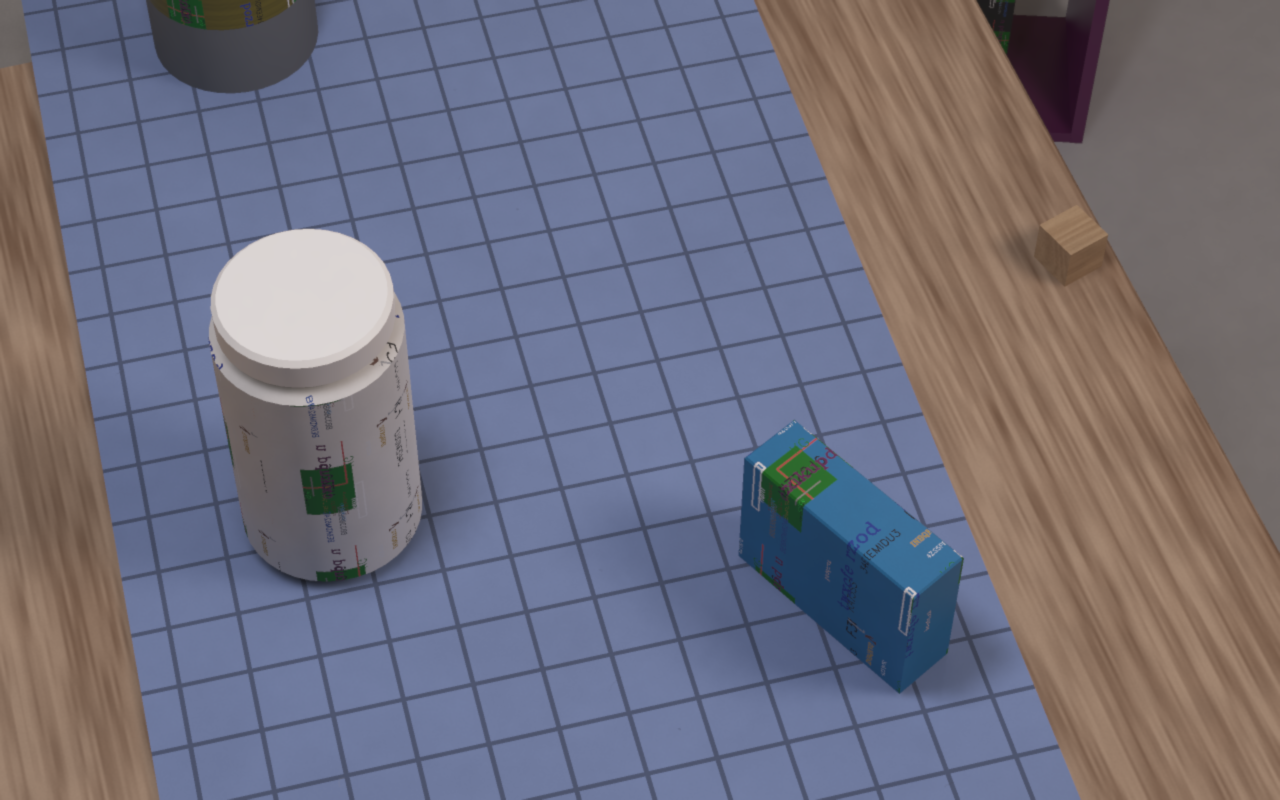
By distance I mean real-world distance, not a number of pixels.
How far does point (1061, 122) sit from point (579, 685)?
1555mm

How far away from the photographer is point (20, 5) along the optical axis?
1.487 meters

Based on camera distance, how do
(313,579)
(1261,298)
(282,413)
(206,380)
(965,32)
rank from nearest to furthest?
(282,413) < (313,579) < (206,380) < (965,32) < (1261,298)

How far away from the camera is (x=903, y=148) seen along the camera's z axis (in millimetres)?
1227

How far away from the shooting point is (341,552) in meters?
1.056

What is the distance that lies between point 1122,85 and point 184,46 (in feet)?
4.871

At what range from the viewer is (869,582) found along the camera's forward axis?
1013mm

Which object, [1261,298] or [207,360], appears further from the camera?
[1261,298]

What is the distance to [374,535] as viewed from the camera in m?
1.057

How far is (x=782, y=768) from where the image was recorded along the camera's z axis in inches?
40.42

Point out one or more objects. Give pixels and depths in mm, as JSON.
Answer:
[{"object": "cube", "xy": [1070, 245], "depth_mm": 1164}, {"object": "box", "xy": [848, 555], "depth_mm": 1014}]

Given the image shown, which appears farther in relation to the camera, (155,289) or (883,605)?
(155,289)

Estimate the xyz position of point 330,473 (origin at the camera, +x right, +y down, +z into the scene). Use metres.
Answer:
(-0.115, 0.027, 1.016)

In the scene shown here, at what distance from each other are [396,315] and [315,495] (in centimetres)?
7.7

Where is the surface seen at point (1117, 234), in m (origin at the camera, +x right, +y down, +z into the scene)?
(0.427, -0.148, 2.435)

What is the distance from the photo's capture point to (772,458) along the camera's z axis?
1033 mm

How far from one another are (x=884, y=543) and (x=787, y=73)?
0.321 m

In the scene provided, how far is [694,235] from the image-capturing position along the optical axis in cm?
119.1
